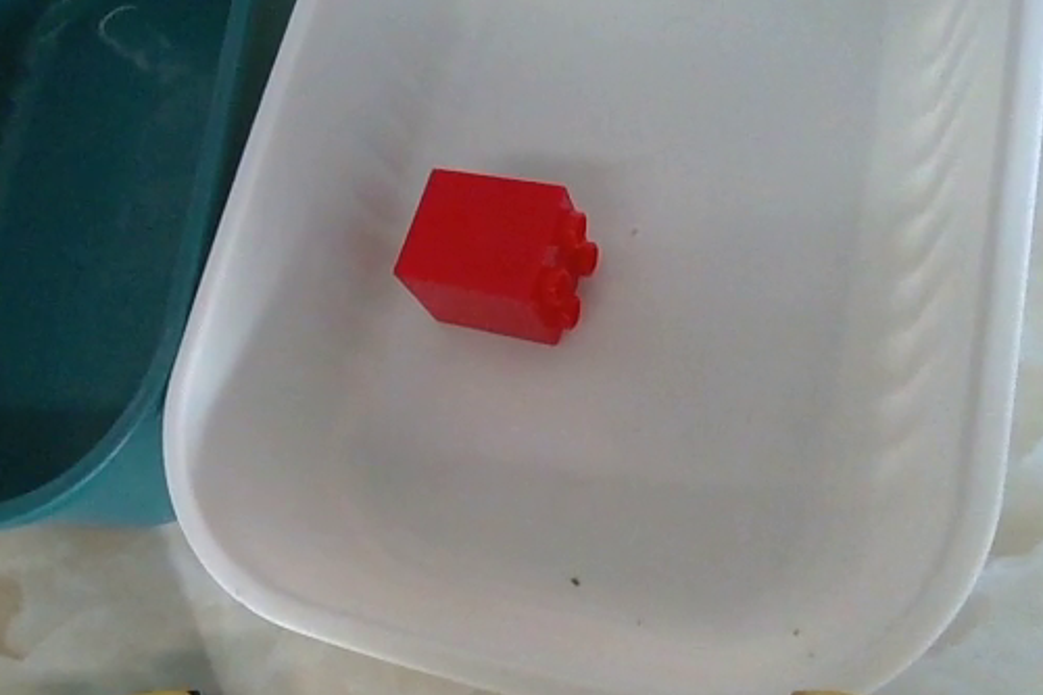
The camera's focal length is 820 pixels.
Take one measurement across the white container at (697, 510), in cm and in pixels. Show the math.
Actual size ≈ 16.2 cm
Opposite edges: (211, 255), (1016, 340)
Apparent size = √((1016 - 211)² + (340 - 255)²) = 809 px
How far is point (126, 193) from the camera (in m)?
0.29
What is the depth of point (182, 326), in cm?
18.6
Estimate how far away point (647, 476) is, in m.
0.21
